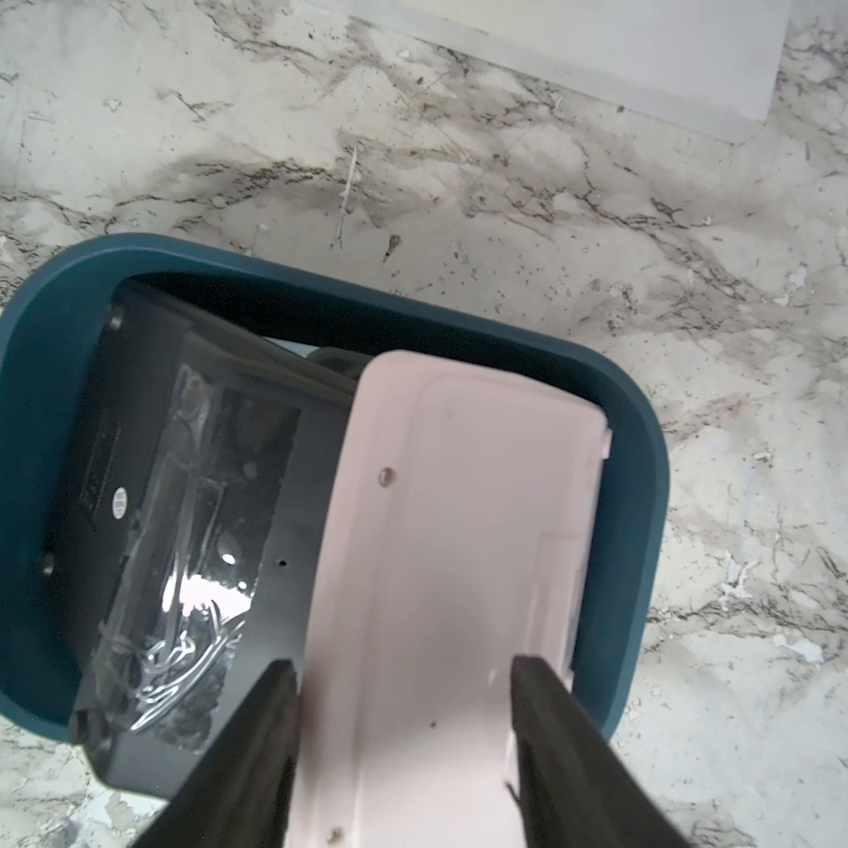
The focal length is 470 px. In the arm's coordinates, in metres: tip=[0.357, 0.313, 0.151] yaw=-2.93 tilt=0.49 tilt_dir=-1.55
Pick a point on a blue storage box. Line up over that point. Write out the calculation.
Blue storage box: pixel (17, 661)
Spot straight below the gripper: (394, 671)
Offset right in the image ≈ -0.125 m
Offset up in the image ≈ -0.027 m, ignoring height (the point only appears above the landing spot because of the viewpoint)
Image right, in the arm's axes = (cos(yaw), sin(yaw)) = (cos(-2.93), sin(-2.93)) = (-0.978, -0.210)
Image up, in the arm's axes = (-sin(yaw), cos(yaw)) = (0.210, -0.978)
Move = offset right × image right + offset up × image up = -0.125 × (-0.978, -0.210) + (-0.027) × (0.210, -0.978) = (0.117, 0.053) m
Target = tip + move = (0.357, 0.313) + (0.117, 0.053) = (0.474, 0.366) m
Distance to move = √(0.117² + 0.053²) = 0.128 m
Lined up already (within 0.02 m)? 0.128 ≥ 0.02, so no
